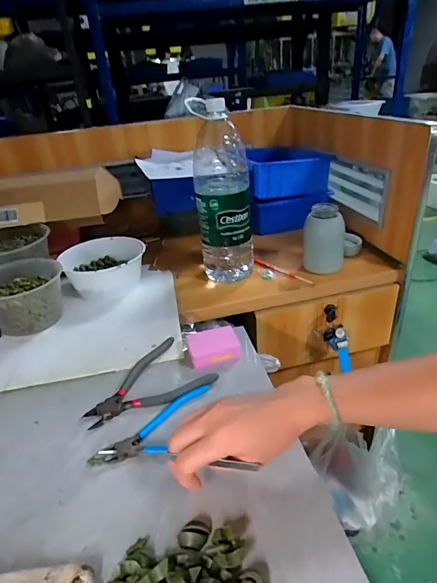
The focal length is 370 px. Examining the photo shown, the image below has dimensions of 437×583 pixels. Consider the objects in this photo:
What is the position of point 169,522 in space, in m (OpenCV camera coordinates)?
(-0.047, 0.223, 0.360)

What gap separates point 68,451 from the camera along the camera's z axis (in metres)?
0.443

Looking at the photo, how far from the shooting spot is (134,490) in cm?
39.1

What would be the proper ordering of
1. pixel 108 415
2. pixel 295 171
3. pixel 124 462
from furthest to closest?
1. pixel 295 171
2. pixel 108 415
3. pixel 124 462

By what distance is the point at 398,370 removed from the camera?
1.245ft

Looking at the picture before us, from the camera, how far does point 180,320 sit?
2.161 ft

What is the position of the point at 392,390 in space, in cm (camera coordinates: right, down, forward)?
(17.3, 9.9, 37.0)

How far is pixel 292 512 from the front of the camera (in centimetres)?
35.8

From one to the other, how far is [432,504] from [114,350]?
1028 mm

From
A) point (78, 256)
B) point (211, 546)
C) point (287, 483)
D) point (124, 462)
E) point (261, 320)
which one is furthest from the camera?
point (78, 256)

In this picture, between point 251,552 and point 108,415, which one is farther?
point 108,415

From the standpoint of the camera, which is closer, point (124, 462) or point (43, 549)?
point (43, 549)

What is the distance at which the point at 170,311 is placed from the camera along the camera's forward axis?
0.659m

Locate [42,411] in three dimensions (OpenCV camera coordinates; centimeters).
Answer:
(-23.9, 16.2, 50.4)

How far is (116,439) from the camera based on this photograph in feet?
1.466

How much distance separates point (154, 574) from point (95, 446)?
17.0 cm

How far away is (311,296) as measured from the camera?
0.708 metres

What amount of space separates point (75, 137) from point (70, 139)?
1.6 cm

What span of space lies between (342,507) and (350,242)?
0.604 metres

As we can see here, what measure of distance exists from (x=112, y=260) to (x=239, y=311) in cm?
31.2

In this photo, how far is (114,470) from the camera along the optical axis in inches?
16.22

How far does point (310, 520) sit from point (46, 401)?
37.4cm

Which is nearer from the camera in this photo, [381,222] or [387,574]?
[381,222]
